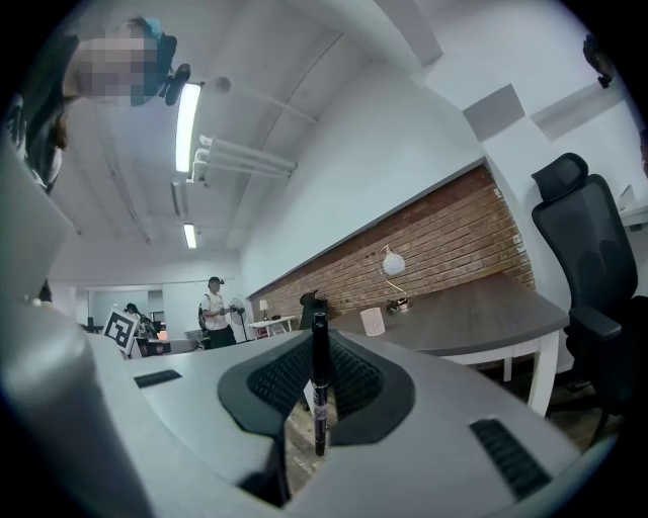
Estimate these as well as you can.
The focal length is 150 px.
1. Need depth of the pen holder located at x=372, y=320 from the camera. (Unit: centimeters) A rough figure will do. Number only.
60
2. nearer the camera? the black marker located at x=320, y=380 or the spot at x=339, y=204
black marker located at x=320, y=380
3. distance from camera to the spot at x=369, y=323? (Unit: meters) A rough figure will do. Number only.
0.60
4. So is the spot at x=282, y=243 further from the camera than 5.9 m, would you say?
Nope
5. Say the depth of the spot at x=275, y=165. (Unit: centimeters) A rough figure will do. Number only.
203
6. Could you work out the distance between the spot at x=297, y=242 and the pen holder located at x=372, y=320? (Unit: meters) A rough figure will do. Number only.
1.62
